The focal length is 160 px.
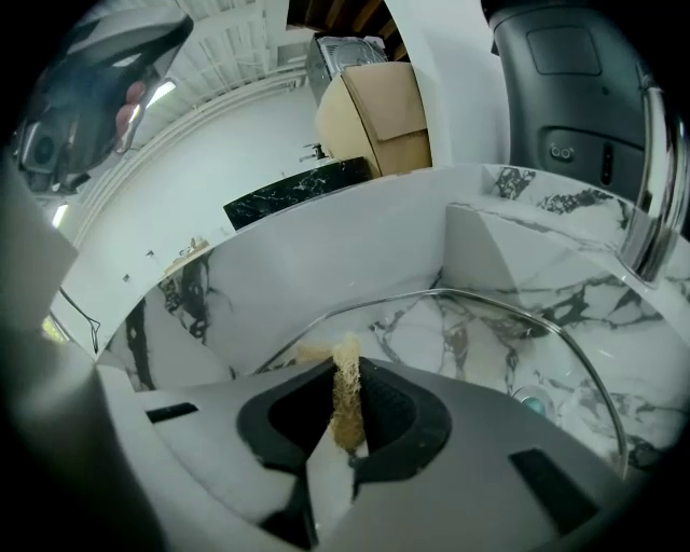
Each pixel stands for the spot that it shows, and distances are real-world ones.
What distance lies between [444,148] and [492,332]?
54.4cm

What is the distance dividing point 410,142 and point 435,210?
0.472 meters

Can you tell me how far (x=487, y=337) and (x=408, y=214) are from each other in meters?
0.171

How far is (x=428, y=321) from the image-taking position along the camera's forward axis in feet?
0.637

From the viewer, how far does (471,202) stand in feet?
0.493

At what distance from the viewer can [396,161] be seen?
462 millimetres

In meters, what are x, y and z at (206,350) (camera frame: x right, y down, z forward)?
(-0.158, 0.082, 0.141)

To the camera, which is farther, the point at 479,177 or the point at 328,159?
the point at 328,159

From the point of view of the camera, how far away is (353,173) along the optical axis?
0.510m

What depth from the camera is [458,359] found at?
0.476 ft

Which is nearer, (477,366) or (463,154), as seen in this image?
(477,366)

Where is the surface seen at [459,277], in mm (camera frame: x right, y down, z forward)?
(146, 0, 186)

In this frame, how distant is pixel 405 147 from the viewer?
0.435 m

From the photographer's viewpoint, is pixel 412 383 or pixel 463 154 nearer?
pixel 412 383

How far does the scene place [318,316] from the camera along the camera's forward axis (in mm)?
174

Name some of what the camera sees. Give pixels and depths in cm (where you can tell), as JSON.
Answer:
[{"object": "glass pot lid", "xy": [465, 356]}, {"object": "black table", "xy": [297, 191], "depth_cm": 48.8}, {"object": "sink", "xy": [325, 259], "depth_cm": 14.5}, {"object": "chrome tap", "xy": [650, 184]}, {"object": "cardboard box", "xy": [387, 119]}]

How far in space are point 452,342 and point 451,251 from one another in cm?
11.0

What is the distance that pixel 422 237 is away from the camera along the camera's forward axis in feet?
0.566
